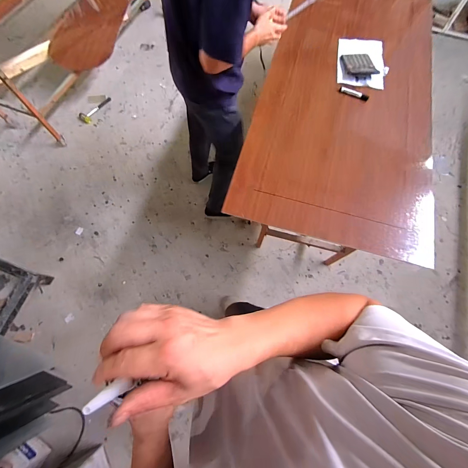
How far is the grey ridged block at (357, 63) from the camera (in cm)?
114.5
